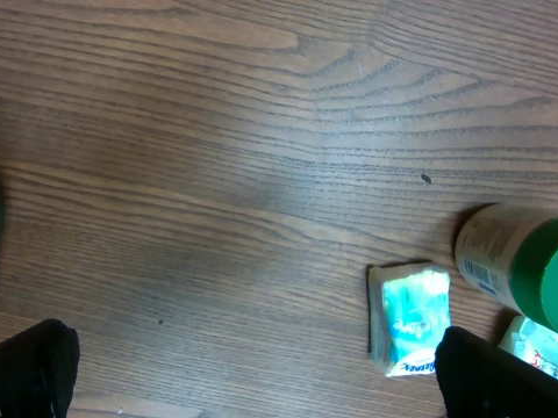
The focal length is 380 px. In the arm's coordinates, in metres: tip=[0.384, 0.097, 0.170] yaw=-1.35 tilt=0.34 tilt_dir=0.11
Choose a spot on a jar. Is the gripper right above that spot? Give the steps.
Jar: pixel (541, 257)
Spot straight below the gripper: (243, 228)
Gap right in the picture ≈ 0.157 m
Gap up in the picture ≈ -0.002 m
Picture right, in the arm's axes = (cos(yaw), sin(yaw)) = (cos(-1.35), sin(-1.35)) = (0.219, -0.976)
Picture up, in the arm's axes = (-sin(yaw), cos(yaw)) = (0.976, 0.219)
Move = gap right × picture right + gap up × picture up = 0.157 × (0.219, -0.976) + (-0.002) × (0.976, 0.219) = (0.032, -0.154) m
New position = tip + move = (0.384, 0.097) + (0.032, -0.154) = (0.416, -0.057) m
Distance to move = √(0.032² + (-0.154)²) = 0.157 m
Lined up (within 0.02 m)? 0.157 ≥ 0.02, so no
